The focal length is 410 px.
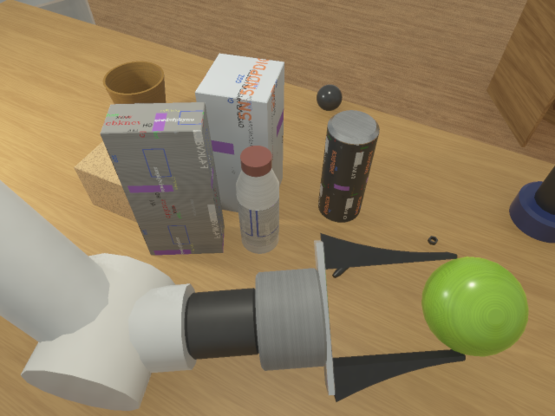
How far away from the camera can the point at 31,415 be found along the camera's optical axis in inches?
14.49

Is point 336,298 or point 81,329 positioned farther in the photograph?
point 336,298

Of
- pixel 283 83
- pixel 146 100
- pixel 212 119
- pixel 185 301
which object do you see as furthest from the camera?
pixel 146 100

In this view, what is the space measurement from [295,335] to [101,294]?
15.1 cm

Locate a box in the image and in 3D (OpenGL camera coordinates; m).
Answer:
(243, 115), at (-0.033, 0.089, -0.398)

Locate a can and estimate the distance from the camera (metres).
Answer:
[347, 164], 0.428 metres

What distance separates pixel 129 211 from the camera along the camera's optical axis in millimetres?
495

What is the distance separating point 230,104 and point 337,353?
0.859 feet

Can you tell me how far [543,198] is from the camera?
472mm

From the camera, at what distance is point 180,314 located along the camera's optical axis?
0.32 meters

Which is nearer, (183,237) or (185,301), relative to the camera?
(185,301)

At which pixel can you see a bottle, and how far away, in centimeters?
(257,200), 40.8 centimeters

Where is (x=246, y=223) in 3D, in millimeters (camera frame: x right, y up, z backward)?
(-33, -16, -440)

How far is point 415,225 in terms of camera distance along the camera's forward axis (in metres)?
0.51

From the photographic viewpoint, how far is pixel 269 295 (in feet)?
1.04

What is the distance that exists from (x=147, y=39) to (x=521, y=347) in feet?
7.26

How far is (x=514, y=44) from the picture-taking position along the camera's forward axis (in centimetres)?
164.3

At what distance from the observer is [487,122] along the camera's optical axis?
1.72 m

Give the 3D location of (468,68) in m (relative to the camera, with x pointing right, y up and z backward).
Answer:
(0.915, 0.666, -1.980)

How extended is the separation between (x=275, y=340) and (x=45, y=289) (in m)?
0.17

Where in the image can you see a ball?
(329, 97)
